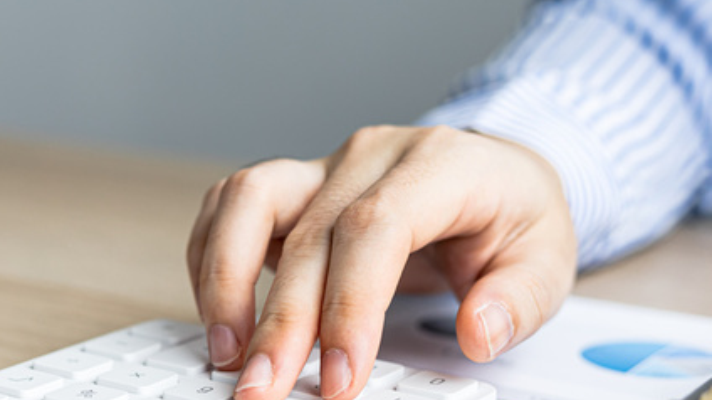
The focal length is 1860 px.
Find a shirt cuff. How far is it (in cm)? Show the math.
Position in the image: (553, 145)
Edges: (479, 88), (618, 251)
Span in the image = √((618 − 479)² + (251 − 88)²) = 214 px
Physical span ≈ 6.8 cm
Depth = focal length × physical span / span in the image = 1860 × 6.8 / 214 = 59.1 cm
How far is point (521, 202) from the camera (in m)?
0.50
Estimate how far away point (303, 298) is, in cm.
44.7
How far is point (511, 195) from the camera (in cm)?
49.4
